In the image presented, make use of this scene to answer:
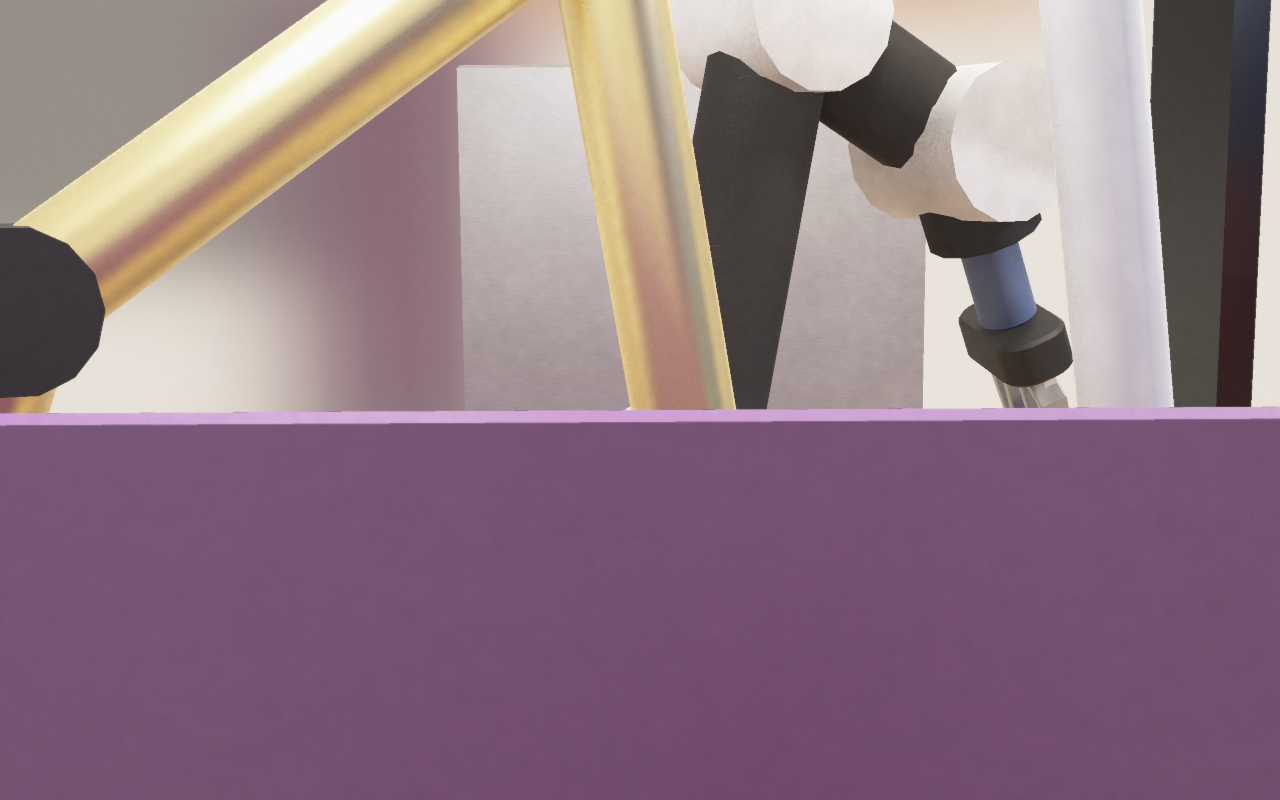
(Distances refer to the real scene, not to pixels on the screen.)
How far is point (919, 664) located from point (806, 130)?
2.244 feet

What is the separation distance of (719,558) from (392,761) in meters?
0.101

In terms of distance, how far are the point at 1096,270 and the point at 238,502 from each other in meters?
0.621

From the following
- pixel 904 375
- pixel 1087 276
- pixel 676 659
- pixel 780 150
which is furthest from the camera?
pixel 904 375

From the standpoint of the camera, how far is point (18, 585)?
1.310ft

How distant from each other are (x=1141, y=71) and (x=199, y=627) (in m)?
0.653

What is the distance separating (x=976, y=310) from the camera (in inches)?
45.71

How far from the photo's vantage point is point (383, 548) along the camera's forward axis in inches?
15.60

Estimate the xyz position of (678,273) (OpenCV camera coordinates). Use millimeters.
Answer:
(19, -63, 771)

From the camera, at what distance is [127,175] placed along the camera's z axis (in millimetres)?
660

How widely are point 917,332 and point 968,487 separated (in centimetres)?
171.0

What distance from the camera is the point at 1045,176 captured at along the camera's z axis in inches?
42.17

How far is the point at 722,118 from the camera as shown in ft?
3.376

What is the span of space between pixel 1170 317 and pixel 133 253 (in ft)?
12.060

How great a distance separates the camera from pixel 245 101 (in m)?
0.675

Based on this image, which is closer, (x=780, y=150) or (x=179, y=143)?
(x=179, y=143)

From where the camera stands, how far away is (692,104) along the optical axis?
2036mm

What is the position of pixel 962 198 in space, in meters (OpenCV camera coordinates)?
(0.217, -0.136, 1.049)

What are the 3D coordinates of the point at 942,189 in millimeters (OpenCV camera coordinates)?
(206, -143, 1060)

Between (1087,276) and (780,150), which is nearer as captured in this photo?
(1087,276)

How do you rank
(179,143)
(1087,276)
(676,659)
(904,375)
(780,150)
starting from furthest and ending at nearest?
(904,375), (780,150), (1087,276), (179,143), (676,659)

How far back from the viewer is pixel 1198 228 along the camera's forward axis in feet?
12.360
